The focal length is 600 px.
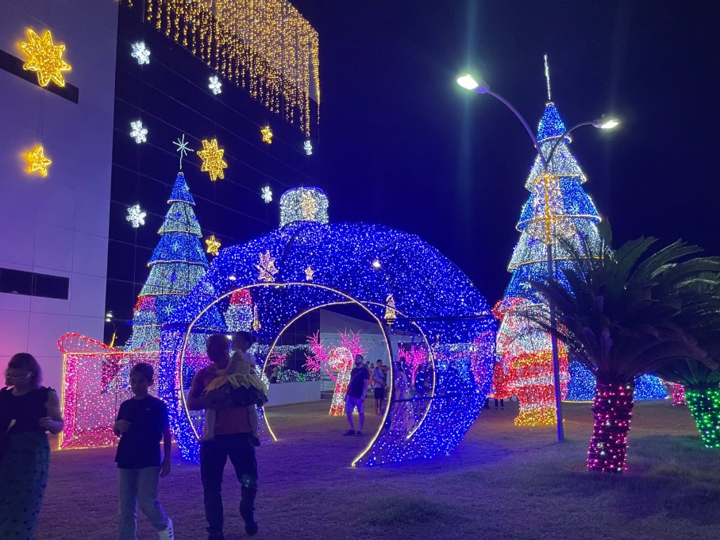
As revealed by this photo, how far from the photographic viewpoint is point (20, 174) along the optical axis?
1500cm

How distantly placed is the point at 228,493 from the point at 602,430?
5029 millimetres

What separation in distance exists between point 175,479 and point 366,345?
25.3 meters

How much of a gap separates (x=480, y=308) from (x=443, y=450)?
7.97 feet

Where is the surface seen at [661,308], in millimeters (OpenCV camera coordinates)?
(4153, 530, 8211)

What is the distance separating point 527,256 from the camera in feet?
63.9

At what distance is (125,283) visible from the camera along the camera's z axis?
1855cm

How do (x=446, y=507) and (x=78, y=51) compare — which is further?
(x=78, y=51)

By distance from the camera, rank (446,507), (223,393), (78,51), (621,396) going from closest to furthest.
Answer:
1. (223,393)
2. (446,507)
3. (621,396)
4. (78,51)

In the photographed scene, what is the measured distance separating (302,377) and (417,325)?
56.8 feet

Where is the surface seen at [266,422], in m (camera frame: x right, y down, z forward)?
(-1.98, 3.21, 12.70)

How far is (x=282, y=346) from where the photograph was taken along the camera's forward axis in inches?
1018

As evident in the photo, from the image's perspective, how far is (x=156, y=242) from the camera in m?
20.0

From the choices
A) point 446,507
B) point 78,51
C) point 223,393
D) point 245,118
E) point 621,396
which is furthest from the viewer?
point 245,118

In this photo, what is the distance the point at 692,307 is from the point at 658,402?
1328cm

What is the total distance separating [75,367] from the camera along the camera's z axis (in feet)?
40.3

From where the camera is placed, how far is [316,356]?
27299mm

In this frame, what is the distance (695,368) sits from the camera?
1005 cm

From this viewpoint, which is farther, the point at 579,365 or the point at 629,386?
the point at 579,365

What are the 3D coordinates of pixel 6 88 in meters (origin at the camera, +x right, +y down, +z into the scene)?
(-8.63, -4.43, 14.82)

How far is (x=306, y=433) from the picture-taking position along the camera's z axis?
13668 millimetres

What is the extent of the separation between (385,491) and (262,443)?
5.36 m

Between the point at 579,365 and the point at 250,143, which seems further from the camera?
the point at 250,143
